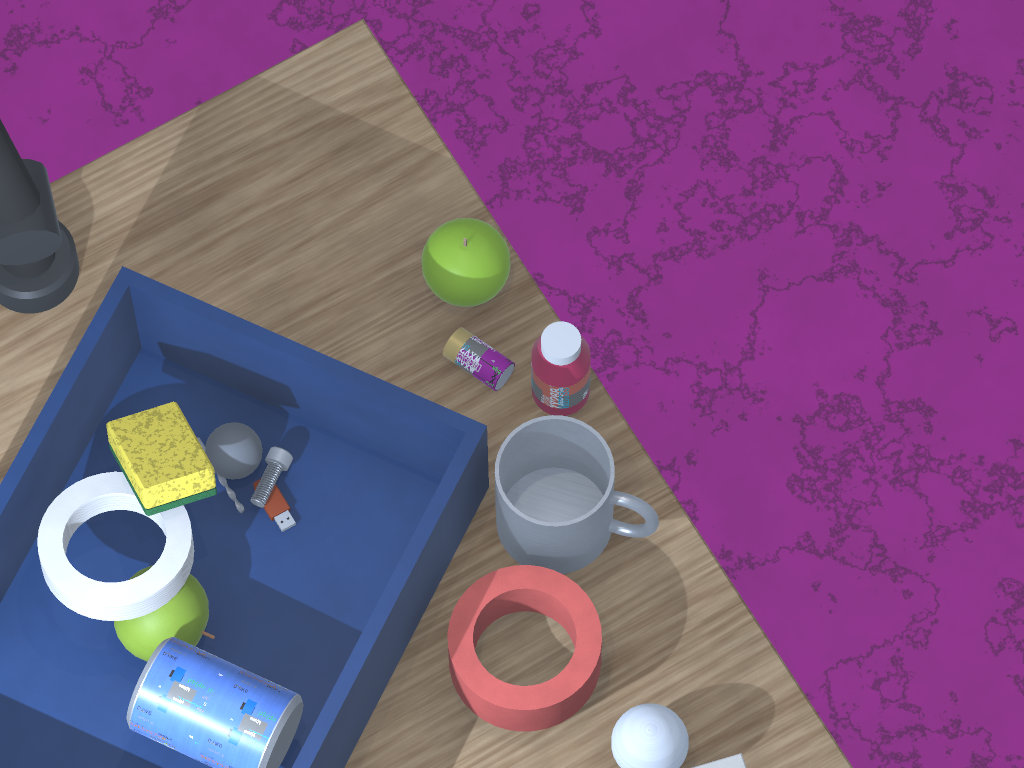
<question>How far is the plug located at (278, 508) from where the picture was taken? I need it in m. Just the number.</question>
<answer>3.54</answer>
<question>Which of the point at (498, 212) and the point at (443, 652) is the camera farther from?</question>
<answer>point at (498, 212)</answer>
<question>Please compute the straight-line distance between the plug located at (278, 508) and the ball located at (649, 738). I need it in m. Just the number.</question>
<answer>0.34</answer>
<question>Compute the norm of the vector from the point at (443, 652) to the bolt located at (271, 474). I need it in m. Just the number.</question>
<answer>0.19</answer>
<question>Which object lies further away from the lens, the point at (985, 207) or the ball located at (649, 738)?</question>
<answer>point at (985, 207)</answer>
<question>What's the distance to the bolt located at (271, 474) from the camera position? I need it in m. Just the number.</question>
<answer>3.54</answer>
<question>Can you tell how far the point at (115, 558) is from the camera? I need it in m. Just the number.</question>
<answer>3.54</answer>
